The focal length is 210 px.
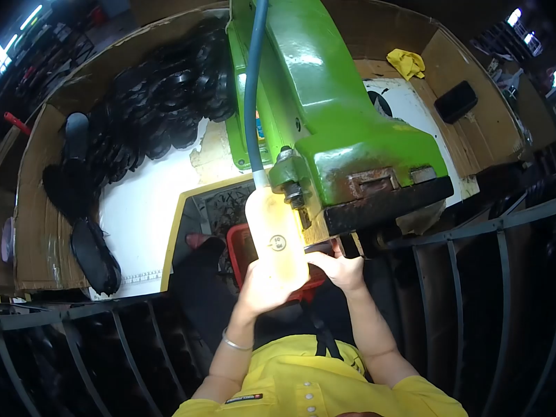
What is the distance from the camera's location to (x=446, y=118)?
517 millimetres

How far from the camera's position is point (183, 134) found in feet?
1.491

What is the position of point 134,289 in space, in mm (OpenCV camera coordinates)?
(-338, 190, 394)

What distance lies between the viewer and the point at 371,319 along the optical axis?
31.6 cm

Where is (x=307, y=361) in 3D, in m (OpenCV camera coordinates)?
(0.057, 0.284, 0.320)

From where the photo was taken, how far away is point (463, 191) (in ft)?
1.513

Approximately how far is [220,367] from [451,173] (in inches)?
30.11

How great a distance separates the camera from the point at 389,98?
52.9 cm

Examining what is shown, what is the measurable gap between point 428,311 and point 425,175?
3.434ft

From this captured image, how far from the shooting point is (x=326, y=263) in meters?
0.286

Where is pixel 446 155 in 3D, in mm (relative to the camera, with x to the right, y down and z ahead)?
(513, -165, 485)

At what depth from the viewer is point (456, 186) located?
465 millimetres

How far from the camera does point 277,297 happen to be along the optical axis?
286 millimetres

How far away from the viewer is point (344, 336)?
0.431 meters
